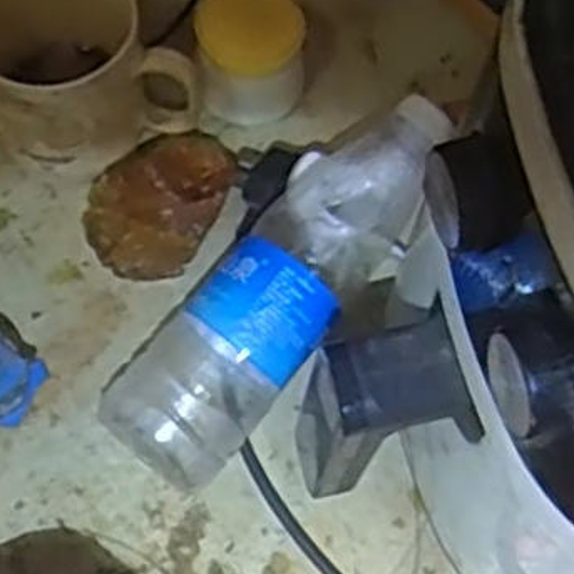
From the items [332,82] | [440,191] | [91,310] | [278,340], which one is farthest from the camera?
[332,82]

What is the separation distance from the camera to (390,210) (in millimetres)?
536

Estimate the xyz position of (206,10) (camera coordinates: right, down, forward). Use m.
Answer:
(-0.043, -0.148, 0.567)

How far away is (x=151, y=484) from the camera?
1.675ft

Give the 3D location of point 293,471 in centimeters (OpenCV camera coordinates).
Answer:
(0.3, 9.0, 51.6)

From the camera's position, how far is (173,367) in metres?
0.476

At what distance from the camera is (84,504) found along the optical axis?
506 millimetres

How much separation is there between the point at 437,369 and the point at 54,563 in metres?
0.218

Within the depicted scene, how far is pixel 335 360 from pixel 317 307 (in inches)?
3.58

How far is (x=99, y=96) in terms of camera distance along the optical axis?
1.624ft

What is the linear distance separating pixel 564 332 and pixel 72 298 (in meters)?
0.308

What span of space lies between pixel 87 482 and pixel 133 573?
0.049m

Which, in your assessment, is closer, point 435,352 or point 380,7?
point 435,352

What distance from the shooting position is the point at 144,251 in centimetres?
52.8

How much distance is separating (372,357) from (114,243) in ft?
0.631

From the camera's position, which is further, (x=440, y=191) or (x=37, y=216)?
(x=37, y=216)

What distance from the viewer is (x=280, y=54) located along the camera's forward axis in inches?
22.04

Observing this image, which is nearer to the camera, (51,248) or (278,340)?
(278,340)

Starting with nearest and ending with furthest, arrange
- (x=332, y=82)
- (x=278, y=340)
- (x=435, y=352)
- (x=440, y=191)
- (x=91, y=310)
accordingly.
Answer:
(x=440, y=191) → (x=435, y=352) → (x=278, y=340) → (x=91, y=310) → (x=332, y=82)

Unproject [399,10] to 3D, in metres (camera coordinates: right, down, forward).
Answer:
(0.067, -0.165, 0.636)

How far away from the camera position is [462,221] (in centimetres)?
34.1

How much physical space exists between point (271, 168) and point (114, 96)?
9.4 cm

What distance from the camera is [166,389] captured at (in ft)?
1.553
